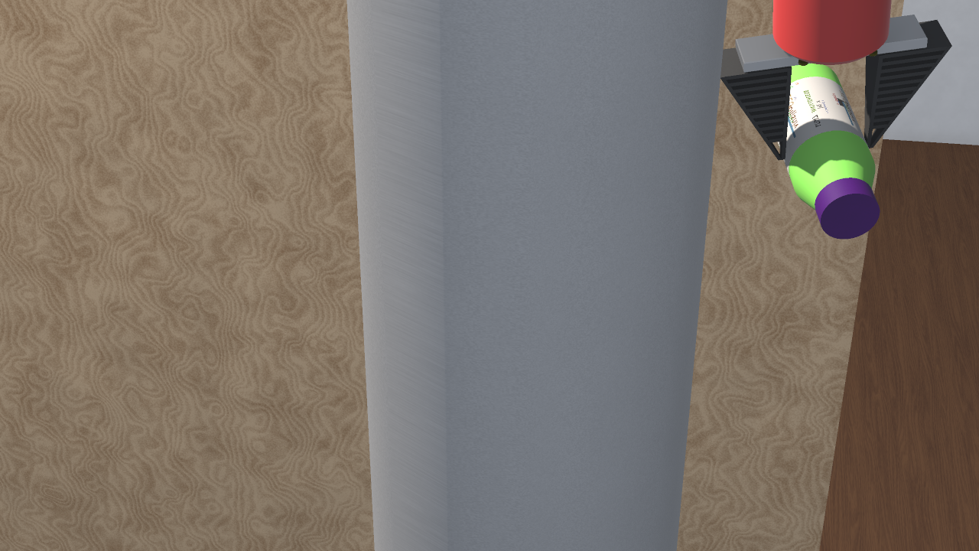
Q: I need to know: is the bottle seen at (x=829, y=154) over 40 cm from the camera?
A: yes
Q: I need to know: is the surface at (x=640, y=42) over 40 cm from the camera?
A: no
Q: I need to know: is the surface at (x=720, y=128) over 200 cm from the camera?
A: no
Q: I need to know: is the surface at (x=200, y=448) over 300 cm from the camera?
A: no
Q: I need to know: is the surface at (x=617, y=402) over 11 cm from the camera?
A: yes
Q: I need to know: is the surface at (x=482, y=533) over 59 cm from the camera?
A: no
